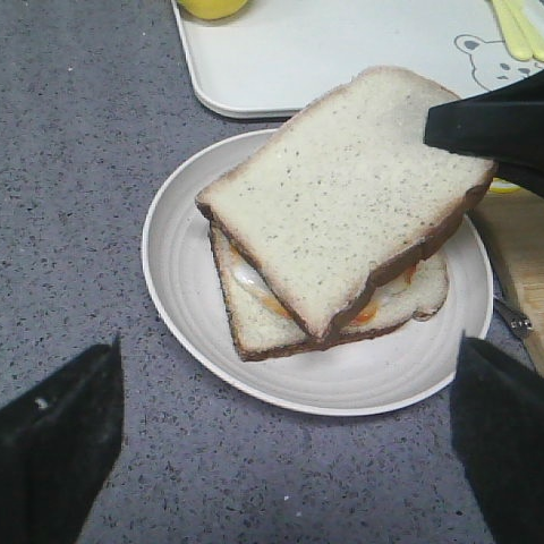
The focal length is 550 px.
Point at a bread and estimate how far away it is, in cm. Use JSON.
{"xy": [343, 201], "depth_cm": 27.2}
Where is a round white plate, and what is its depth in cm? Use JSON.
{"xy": [381, 374], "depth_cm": 29.3}
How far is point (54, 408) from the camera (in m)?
0.077
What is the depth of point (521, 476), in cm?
8.3
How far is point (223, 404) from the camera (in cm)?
27.5
